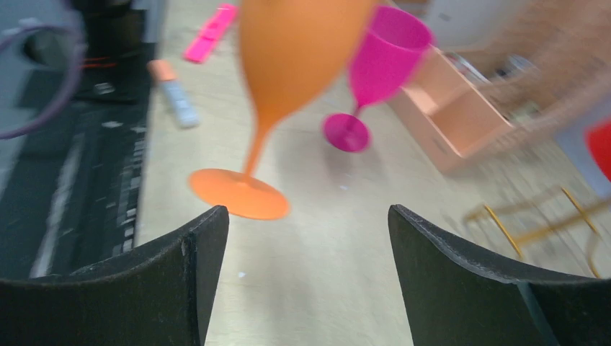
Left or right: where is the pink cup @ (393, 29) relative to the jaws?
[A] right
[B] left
A
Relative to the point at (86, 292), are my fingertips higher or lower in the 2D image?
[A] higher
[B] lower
A
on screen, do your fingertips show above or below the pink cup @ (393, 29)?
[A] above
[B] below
B
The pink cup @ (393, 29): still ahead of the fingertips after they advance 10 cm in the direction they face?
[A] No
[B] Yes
B
